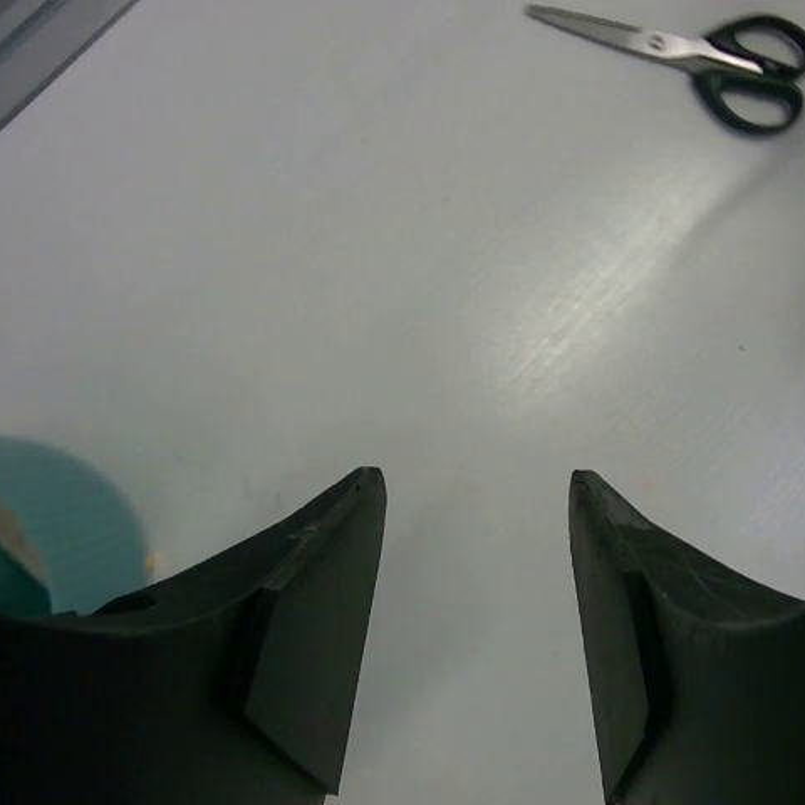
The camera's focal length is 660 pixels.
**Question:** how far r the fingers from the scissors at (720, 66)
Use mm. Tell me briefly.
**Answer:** 308 millimeters, roughly.

